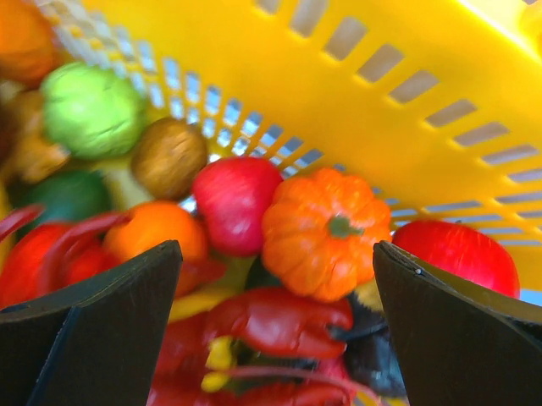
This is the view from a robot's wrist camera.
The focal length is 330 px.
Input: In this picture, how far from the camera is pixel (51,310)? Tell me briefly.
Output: 7.2 cm or so.
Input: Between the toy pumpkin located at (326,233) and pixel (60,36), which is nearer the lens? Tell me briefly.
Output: The toy pumpkin located at (326,233), I think.
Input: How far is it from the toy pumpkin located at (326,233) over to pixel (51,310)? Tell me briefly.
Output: Somewhere around 13.7 cm.
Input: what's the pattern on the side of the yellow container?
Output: It has rows of slot-shaped holes cut through it.
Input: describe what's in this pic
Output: A gripper is reaching into a yellow plastic basket full of shiny toy fruit and vegetables, including a small orange pumpkin, red peppers and a green cabbage.
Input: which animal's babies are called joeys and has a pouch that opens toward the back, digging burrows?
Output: The wombat
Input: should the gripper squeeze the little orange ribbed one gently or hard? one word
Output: Gently
